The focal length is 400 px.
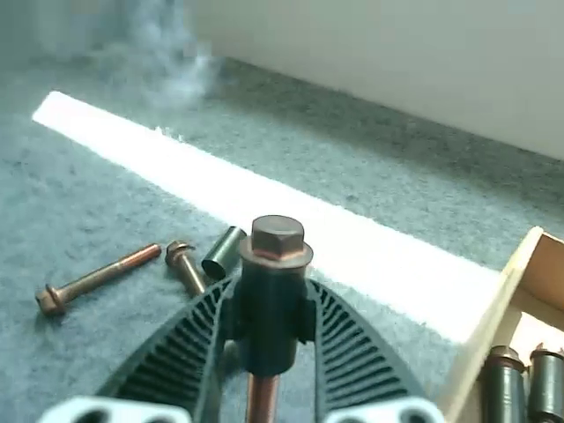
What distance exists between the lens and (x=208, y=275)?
0.858ft

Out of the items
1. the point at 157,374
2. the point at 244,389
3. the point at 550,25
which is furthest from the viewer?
the point at 550,25

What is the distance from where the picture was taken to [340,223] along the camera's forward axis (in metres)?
0.307

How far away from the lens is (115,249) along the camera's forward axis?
27.0cm

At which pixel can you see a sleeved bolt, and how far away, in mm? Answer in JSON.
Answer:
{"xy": [278, 241], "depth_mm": 106}

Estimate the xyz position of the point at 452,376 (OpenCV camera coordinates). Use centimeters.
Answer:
(8.2, 8.5, 20.5)

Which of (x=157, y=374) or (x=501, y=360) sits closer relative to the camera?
(x=157, y=374)

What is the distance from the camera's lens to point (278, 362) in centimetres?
11.8

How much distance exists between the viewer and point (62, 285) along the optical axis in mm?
246

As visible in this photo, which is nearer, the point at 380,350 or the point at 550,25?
the point at 380,350

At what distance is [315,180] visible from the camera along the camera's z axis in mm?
346

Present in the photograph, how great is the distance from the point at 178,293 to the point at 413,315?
0.148 meters

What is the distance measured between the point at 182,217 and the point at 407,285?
169mm

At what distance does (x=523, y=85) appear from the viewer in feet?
1.261

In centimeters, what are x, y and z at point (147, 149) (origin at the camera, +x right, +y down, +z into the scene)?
(-13.0, -5.6, 35.7)

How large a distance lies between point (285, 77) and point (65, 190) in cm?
29.4

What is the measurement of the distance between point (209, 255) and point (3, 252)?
135mm

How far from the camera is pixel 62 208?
29.4cm
